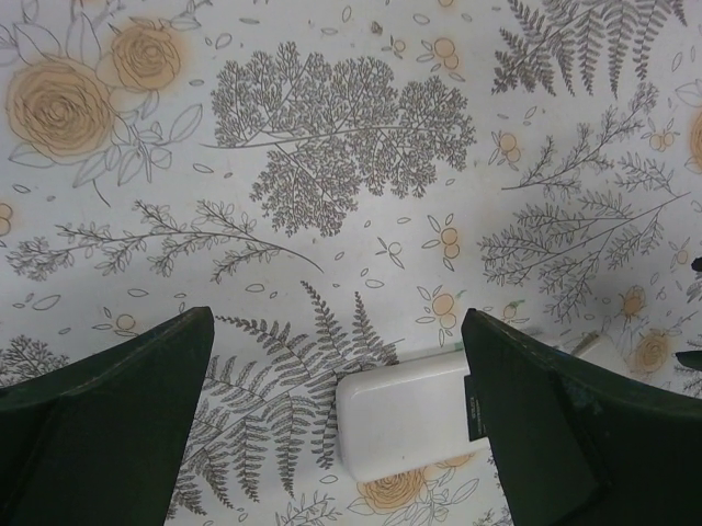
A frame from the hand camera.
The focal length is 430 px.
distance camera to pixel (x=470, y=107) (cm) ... 22.4
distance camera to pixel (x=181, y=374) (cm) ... 12.2
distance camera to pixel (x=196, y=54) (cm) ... 18.7
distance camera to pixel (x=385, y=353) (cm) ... 22.6
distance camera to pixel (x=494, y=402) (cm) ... 12.1
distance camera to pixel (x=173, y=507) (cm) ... 20.4
